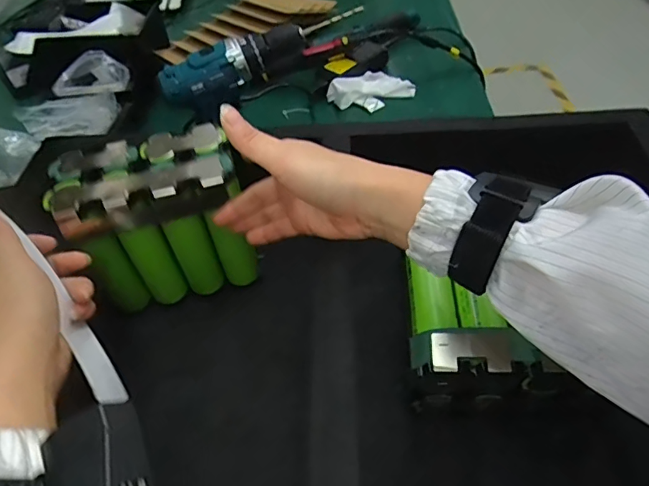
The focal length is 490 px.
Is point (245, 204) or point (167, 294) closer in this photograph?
point (245, 204)

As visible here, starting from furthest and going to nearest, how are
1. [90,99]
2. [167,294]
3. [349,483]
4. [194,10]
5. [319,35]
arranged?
[194,10] > [319,35] > [90,99] > [167,294] > [349,483]

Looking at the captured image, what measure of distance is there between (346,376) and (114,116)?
657mm

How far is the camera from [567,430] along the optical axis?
333mm

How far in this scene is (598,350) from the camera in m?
0.228

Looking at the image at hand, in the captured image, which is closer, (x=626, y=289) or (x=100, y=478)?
(x=100, y=478)

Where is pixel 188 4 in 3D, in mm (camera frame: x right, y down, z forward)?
(-320, -562, 1160)

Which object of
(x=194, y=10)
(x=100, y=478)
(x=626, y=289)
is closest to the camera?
(x=100, y=478)

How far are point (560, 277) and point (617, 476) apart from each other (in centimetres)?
18.3

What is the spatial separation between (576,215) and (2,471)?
0.281 meters

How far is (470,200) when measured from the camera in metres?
0.257

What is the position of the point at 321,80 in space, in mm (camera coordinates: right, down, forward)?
(-5, -291, 883)

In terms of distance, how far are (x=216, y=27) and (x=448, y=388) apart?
2.685 ft

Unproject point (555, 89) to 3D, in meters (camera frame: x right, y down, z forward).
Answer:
(0.921, -0.615, 1.973)

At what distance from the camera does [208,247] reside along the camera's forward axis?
0.423 meters

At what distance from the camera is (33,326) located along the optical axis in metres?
0.246

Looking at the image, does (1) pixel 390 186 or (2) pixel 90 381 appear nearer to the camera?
(1) pixel 390 186

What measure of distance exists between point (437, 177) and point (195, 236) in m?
0.221

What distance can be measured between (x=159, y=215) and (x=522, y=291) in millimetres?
266

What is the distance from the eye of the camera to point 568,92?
2126 mm

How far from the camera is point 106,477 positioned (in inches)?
7.04

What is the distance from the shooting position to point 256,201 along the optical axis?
36.1 centimetres

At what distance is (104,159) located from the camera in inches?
14.88
